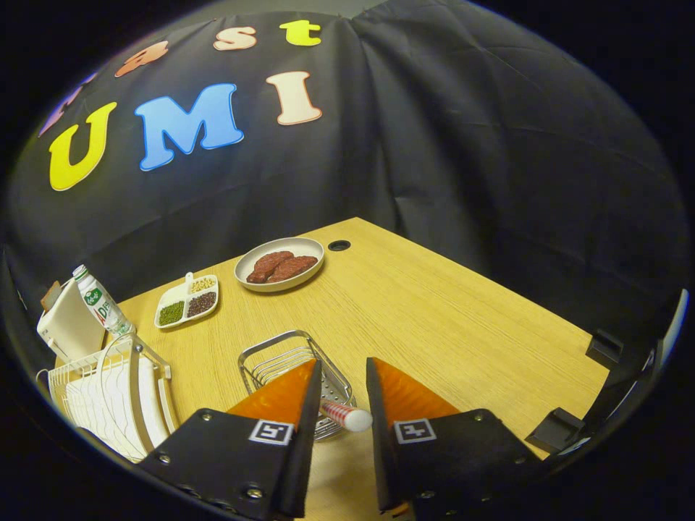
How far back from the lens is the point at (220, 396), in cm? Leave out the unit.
21.5
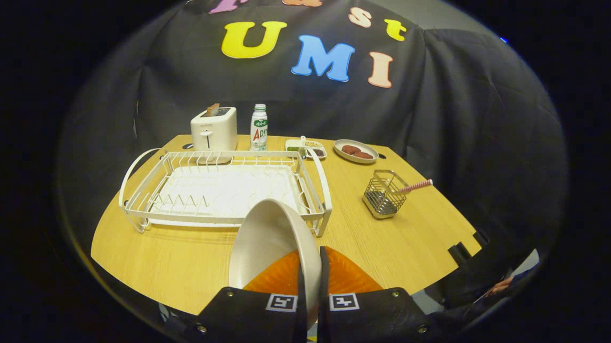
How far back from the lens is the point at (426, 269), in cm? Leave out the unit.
23.4
